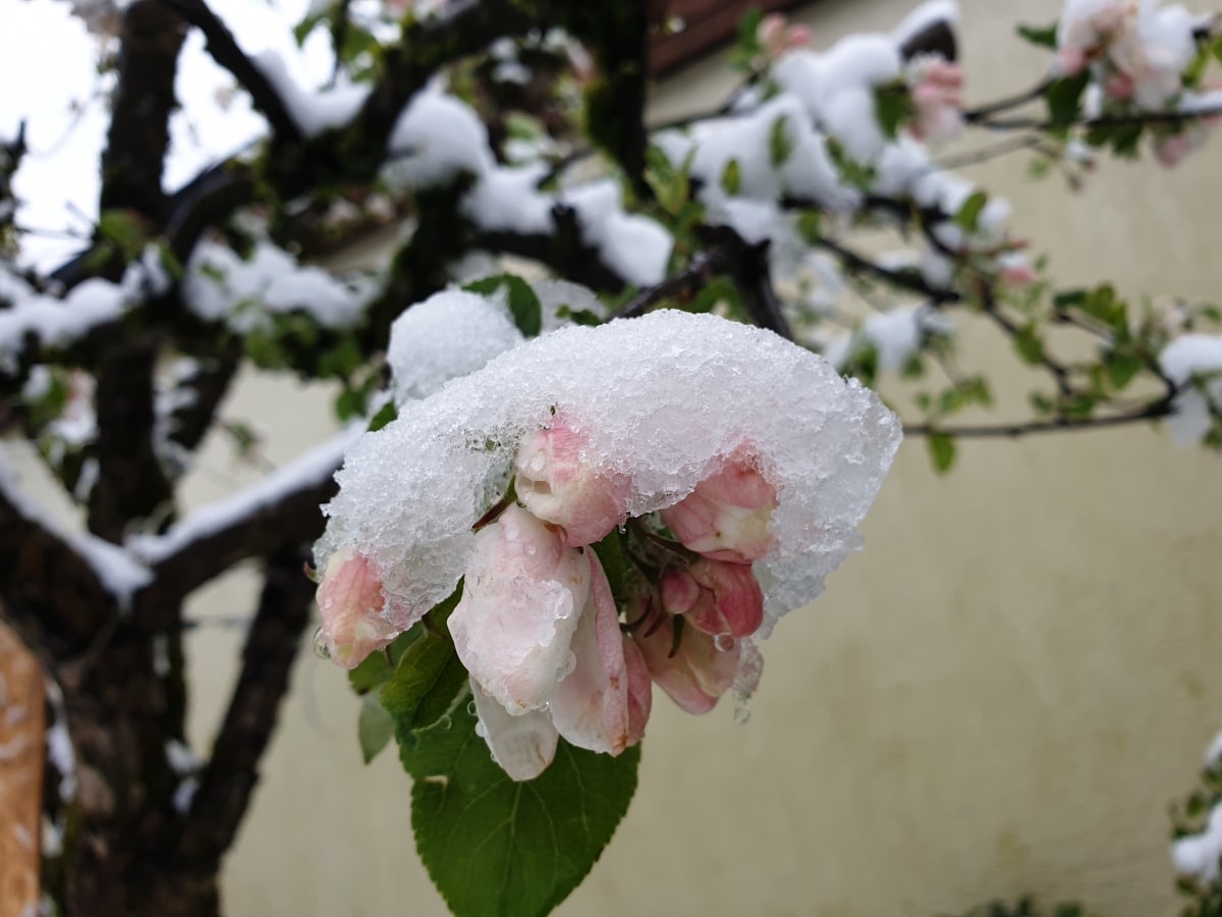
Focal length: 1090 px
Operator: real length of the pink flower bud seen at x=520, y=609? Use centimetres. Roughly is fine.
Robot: 2 centimeters.
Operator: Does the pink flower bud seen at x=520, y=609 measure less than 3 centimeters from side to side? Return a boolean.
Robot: True
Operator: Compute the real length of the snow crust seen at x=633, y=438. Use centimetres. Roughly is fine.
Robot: 7 centimeters.
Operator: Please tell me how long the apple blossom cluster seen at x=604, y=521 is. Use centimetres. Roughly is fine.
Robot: 7 centimeters.
